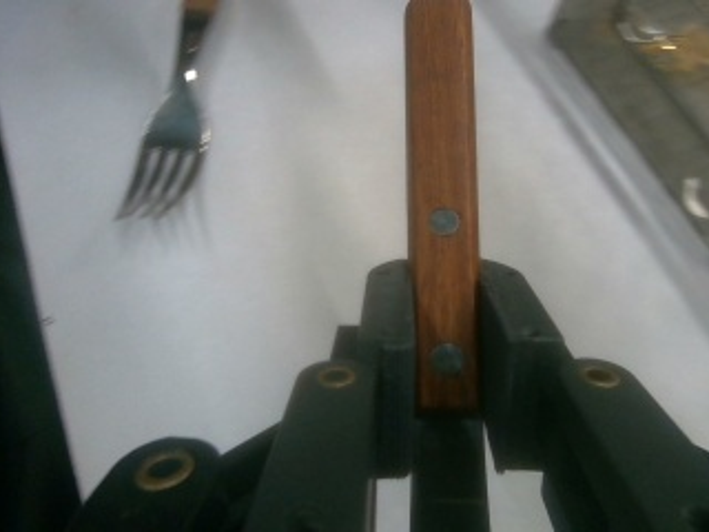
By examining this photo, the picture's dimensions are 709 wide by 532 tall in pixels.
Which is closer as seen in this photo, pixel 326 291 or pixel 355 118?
pixel 326 291

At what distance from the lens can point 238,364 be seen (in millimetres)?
163

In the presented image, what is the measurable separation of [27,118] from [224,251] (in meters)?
0.095

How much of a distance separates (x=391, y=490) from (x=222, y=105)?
0.524 feet

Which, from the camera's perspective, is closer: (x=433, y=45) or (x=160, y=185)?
(x=433, y=45)

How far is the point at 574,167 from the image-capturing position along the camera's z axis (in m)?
0.201

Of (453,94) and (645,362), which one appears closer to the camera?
(453,94)

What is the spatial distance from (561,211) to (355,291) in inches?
3.63

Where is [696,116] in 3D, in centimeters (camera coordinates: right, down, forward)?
(13.1, -5.7, 17.2)

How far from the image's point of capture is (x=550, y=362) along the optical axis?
7.0 centimetres

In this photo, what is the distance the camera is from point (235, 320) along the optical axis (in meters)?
0.169

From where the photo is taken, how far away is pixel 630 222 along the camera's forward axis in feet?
0.629

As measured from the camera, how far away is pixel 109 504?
52mm

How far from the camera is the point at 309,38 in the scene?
0.219 meters

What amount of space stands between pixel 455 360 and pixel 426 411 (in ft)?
0.034

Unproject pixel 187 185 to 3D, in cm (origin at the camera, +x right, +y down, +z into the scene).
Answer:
(-6.2, -3.0, 18.8)

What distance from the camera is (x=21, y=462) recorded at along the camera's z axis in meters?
0.179

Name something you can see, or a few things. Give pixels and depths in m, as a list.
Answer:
- handle (439, 134): 0.091 m
